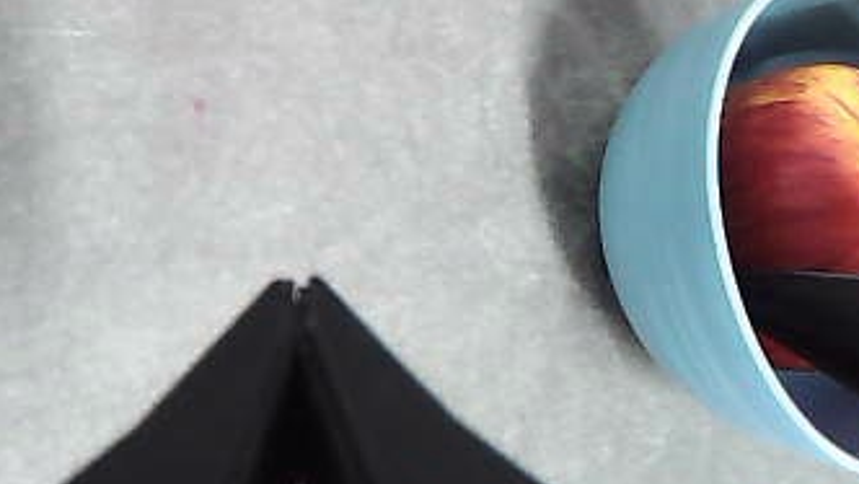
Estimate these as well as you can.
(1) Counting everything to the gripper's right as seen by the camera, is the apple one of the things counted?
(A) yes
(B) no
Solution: A
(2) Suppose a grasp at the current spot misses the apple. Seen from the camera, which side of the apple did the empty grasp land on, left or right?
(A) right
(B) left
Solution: B
